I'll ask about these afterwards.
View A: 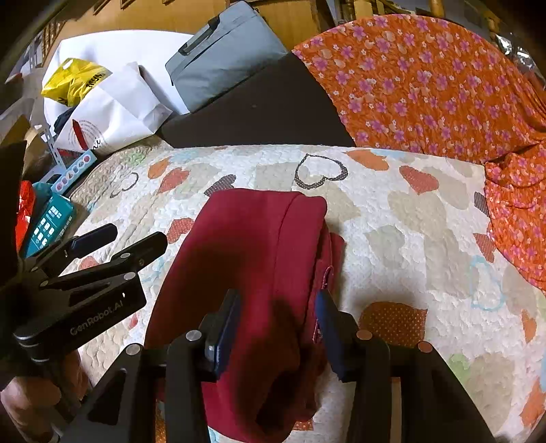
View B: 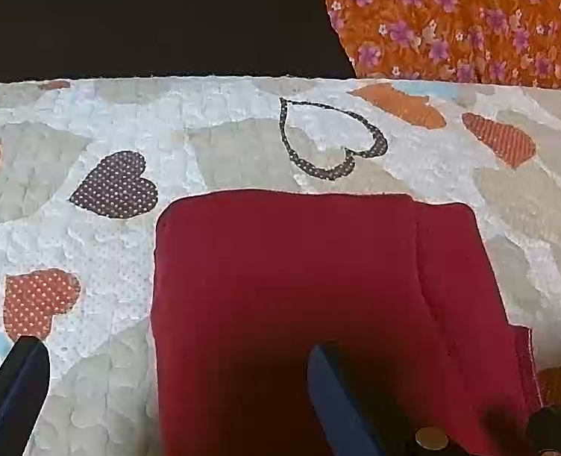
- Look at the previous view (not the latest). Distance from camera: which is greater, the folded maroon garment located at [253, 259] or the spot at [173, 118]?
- The spot at [173, 118]
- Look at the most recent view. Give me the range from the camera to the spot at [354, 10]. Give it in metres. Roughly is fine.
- About 0.50 metres
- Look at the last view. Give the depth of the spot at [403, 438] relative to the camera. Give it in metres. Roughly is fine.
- About 0.08 metres
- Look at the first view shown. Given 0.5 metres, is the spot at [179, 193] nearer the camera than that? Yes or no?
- Yes
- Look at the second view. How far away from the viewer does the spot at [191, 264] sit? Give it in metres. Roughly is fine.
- About 0.22 metres
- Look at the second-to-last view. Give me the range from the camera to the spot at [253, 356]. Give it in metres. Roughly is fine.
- About 0.13 metres
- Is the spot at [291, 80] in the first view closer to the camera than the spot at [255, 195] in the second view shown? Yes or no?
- No
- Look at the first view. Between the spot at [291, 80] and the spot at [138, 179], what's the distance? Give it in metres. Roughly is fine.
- About 0.49 metres
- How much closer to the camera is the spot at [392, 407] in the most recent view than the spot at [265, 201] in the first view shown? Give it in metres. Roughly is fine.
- 0.14 metres
